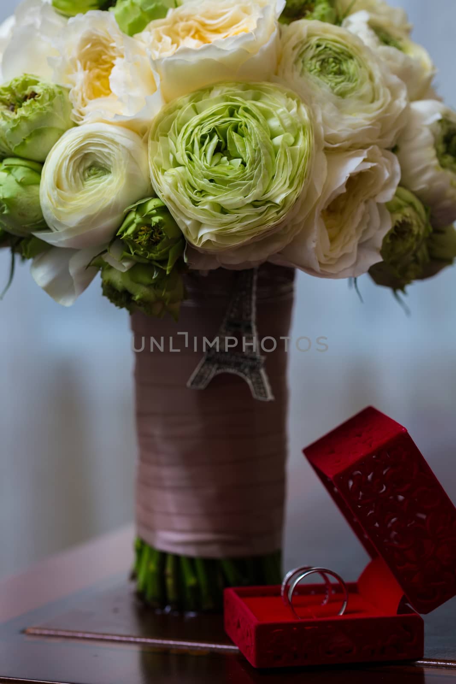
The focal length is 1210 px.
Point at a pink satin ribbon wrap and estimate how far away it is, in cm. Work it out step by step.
Pixel: (211, 429)
Edges: (205, 557), (219, 269)
Apparent span = √((219 - 205)² + (557 - 269)²) = 288 px
True span ≈ 11.1 cm
Distance = focal length × true span / apparent span = 1210 × 11.1 / 288 = 46.6 cm
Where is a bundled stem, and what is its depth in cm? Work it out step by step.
Pixel: (197, 578)
Edges: (136, 581), (280, 574)
Apparent span = √((280 - 136)² + (581 - 574)²) = 144 px
True span ≈ 5.6 cm
Distance = focal length × true span / apparent span = 1210 × 5.6 / 144 = 47.1 cm
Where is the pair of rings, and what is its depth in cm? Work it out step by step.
Pixel: (305, 573)
Edges: (281, 585), (347, 590)
Apparent span = √((347 - 281)² + (590 - 585)²) = 66 px
True span ≈ 2.2 cm
Distance = focal length × true span / apparent span = 1210 × 2.2 / 66 = 40.3 cm
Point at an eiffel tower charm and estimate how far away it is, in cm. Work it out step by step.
Pixel: (244, 338)
Edges: (233, 372), (247, 270)
Apparent span = √((247 - 233)² + (372 - 270)²) = 103 px
True span ≈ 3.8 cm
Distance = focal length × true span / apparent span = 1210 × 3.8 / 103 = 44.6 cm
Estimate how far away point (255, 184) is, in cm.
38.4
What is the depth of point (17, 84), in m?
0.416
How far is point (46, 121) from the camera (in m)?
0.411
